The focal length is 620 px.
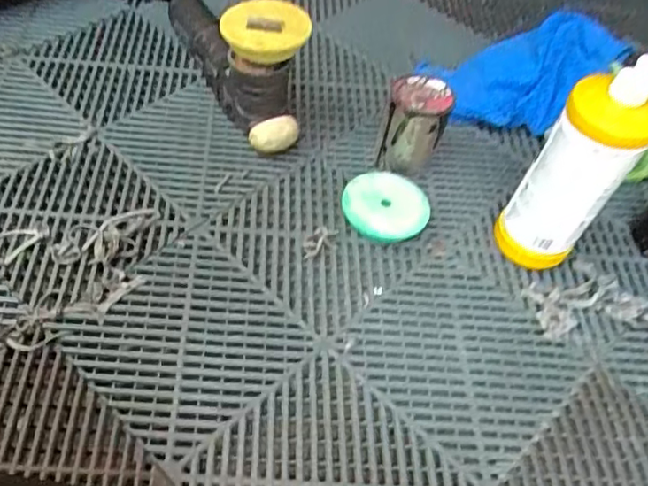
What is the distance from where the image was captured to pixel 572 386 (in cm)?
63.4

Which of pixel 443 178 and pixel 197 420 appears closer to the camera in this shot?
pixel 197 420

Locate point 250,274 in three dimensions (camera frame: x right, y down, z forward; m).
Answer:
(-0.079, 0.034, 0.651)

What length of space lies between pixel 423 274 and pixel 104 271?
34.5 centimetres

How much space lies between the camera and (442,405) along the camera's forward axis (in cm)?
59.3

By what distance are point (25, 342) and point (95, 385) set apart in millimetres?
85

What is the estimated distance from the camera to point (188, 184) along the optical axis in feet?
2.386

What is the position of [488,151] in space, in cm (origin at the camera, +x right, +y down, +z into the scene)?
(21.2, -11.8, 83.6)

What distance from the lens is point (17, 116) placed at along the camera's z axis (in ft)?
2.466

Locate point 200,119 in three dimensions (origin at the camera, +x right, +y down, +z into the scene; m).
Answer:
(-0.161, -0.161, 0.794)

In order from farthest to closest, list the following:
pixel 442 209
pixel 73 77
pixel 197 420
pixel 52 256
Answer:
pixel 73 77
pixel 442 209
pixel 52 256
pixel 197 420

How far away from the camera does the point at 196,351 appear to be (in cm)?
58.3

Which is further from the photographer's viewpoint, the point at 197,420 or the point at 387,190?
the point at 387,190

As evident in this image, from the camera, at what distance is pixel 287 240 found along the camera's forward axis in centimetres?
70.0

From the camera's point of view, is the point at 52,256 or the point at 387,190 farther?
the point at 387,190

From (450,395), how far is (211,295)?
0.255 meters

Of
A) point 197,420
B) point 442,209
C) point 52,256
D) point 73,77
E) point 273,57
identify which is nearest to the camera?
point 197,420

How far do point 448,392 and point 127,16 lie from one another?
75.8 centimetres

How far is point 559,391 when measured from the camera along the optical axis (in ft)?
2.057

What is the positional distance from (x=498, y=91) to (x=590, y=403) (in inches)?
16.85

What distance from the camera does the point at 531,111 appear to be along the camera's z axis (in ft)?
2.807

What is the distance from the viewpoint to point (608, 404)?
2.057 ft

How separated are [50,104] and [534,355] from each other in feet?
2.125
